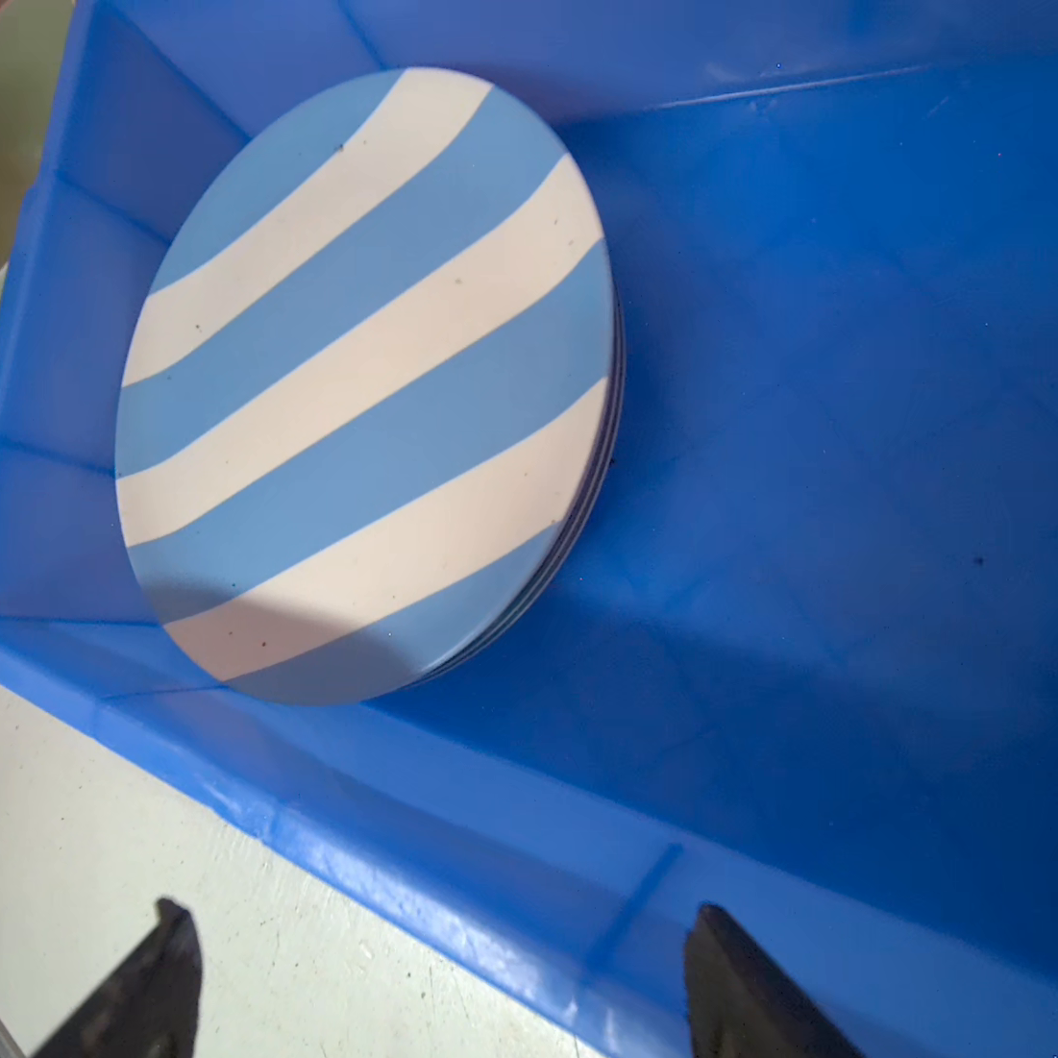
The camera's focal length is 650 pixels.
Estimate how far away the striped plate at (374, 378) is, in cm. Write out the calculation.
True size ~ 19.6 cm
Edges: (302, 702), (443, 70)
Size in pixels = sqrt((443 - 302)**2 + (702 - 70)**2) = 648 px
Depth = focal length * true size / size in pixels = 650 * 19.6 / 648 = 19.7 cm
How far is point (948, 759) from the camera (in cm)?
16.1
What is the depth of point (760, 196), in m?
0.20
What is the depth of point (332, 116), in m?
0.23
